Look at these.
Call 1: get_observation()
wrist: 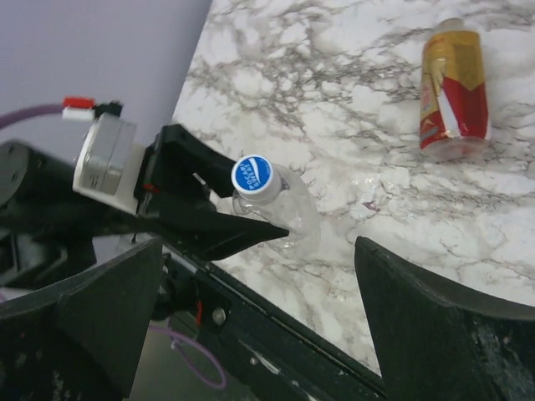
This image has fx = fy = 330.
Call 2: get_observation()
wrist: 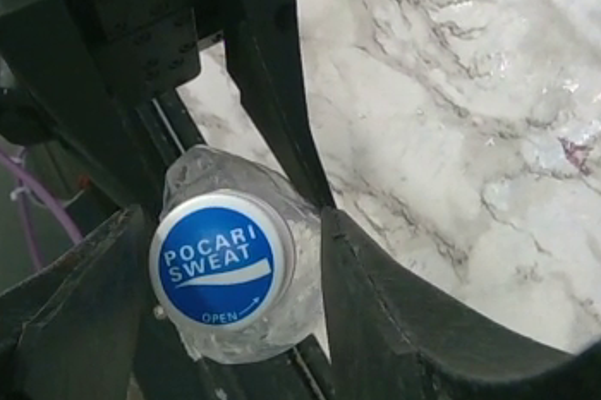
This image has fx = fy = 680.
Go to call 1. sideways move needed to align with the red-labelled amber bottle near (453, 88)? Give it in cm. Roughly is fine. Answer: right by 22 centimeters
